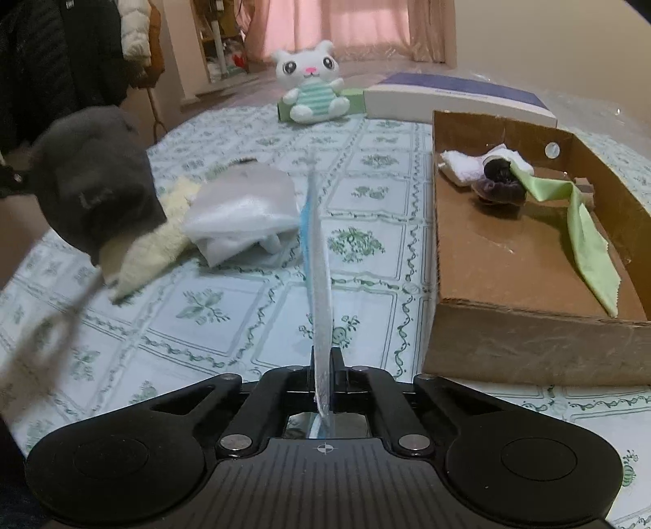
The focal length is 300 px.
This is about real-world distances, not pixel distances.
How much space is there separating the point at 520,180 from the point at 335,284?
21.0 cm

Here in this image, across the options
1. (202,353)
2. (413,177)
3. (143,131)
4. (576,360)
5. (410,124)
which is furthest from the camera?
(143,131)

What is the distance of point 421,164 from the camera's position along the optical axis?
0.355m

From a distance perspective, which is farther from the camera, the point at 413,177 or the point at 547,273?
the point at 413,177

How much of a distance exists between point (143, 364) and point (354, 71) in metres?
1.394

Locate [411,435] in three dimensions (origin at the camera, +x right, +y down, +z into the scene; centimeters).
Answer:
(2.1, 3.6, 6.3)

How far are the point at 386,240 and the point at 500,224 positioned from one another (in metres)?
0.115

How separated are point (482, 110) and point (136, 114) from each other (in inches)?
61.42

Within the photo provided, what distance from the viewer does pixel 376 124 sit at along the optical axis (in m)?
0.491

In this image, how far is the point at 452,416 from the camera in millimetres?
69

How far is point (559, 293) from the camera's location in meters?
0.186

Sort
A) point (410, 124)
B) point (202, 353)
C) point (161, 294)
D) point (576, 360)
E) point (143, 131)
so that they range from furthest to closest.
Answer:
point (143, 131)
point (410, 124)
point (161, 294)
point (202, 353)
point (576, 360)

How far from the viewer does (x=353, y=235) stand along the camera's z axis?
0.264 meters

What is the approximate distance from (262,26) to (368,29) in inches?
29.64

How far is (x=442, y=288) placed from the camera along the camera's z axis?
0.127m

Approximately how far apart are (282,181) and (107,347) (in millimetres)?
208

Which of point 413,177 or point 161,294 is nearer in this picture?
point 161,294

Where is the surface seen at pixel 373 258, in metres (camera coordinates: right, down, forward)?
(0.039, -0.018, 0.241)

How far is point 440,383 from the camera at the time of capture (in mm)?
90

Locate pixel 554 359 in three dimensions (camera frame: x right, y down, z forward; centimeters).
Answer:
(12.0, 4.1, 12.2)

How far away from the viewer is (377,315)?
0.202 m

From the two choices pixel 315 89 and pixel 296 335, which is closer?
pixel 296 335

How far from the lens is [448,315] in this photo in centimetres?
12.6
